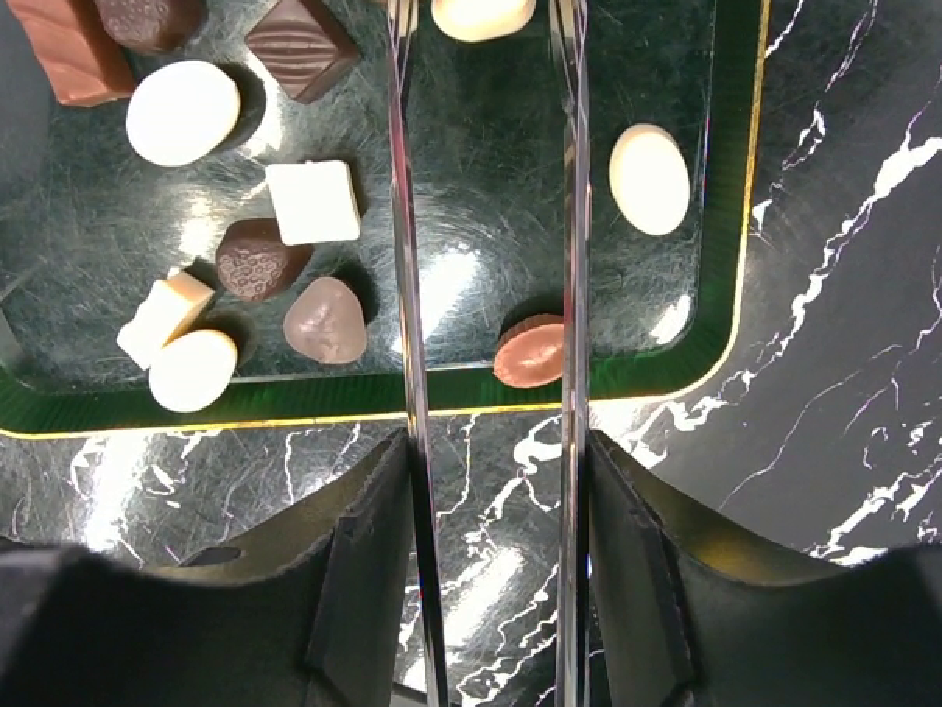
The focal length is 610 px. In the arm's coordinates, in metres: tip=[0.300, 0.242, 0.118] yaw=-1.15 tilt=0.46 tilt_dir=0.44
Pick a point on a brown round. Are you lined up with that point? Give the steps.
Brown round: pixel (531, 348)
Spot straight below the gripper: (502, 305)
Error right in the picture ≈ 0.011 m
Error up in the picture ≈ -0.012 m
Picture right, in the arm's axes = (cos(yaw), sin(yaw)) = (cos(-1.15), sin(-1.15)) = (0.408, -0.913)
Picture up, in the arm's axes = (-sin(yaw), cos(yaw)) = (0.913, 0.408)
Move = error right * picture right + error up * picture up = 0.011 * (0.408, -0.913) + (-0.012) * (0.913, 0.408) = (-0.006, -0.015) m
New position = tip + move = (0.300, 0.242) + (-0.006, -0.015) = (0.294, 0.227) m
Distance to move = sqrt((-0.006)^2 + (-0.015)^2) = 0.016 m
Lined up (within 0.02 m)? 0.016 < 0.02, so yes
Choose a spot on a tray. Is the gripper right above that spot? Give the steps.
Tray: pixel (98, 221)
Spot straight below the gripper: (502, 305)
Error right in the picture ≈ -0.153 m
Error up in the picture ≈ 0.035 m
Picture right, in the arm's axes = (cos(yaw), sin(yaw)) = (cos(-1.15), sin(-1.15)) = (0.408, -0.913)
Picture up, in the arm's axes = (-sin(yaw), cos(yaw)) = (0.913, 0.408)
Move = error right * picture right + error up * picture up = -0.153 * (0.408, -0.913) + 0.035 * (0.913, 0.408) = (-0.030, 0.154) m
New position = tip + move = (0.300, 0.242) + (-0.030, 0.154) = (0.270, 0.396) m
Distance to move = sqrt((-0.030)^2 + 0.154^2) = 0.157 m
Lined up (within 0.02 m)? 0.157 >= 0.02, so no
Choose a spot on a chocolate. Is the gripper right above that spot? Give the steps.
Chocolate: pixel (299, 39)
Spot straight below the gripper: (502, 305)
Error right in the picture ≈ -0.062 m
Error up in the picture ≈ 0.094 m
Picture right, in the arm's axes = (cos(yaw), sin(yaw)) = (cos(-1.15), sin(-1.15)) = (0.408, -0.913)
Picture up, in the arm's axes = (-sin(yaw), cos(yaw)) = (0.913, 0.408)
Move = error right * picture right + error up * picture up = -0.062 * (0.408, -0.913) + 0.094 * (0.913, 0.408) = (0.061, 0.095) m
New position = tip + move = (0.300, 0.242) + (0.061, 0.095) = (0.361, 0.337) m
Distance to move = sqrt(0.061^2 + 0.095^2) = 0.113 m
Lined up (within 0.02 m)? 0.113 >= 0.02, so no
